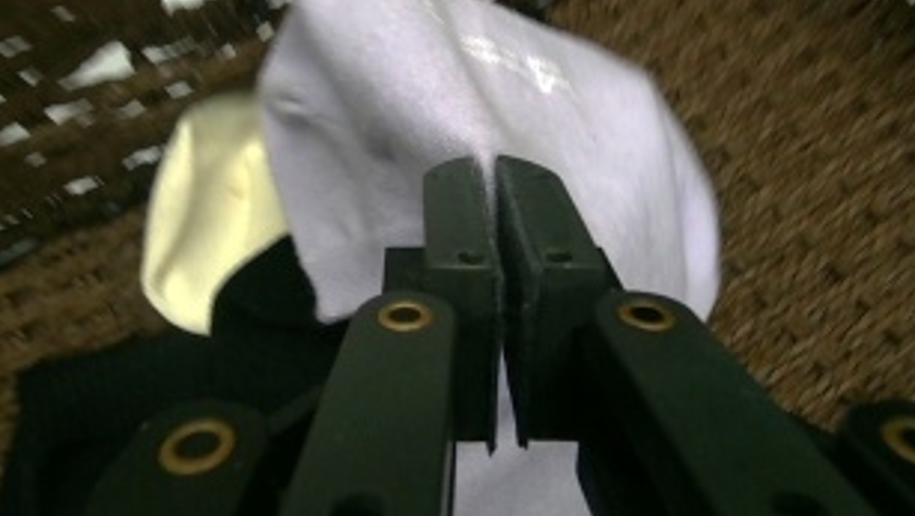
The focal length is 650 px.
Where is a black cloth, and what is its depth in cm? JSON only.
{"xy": [90, 395], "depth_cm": 16.9}
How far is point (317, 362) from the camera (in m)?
0.16
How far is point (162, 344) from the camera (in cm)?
17.5
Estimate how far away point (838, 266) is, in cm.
19.7
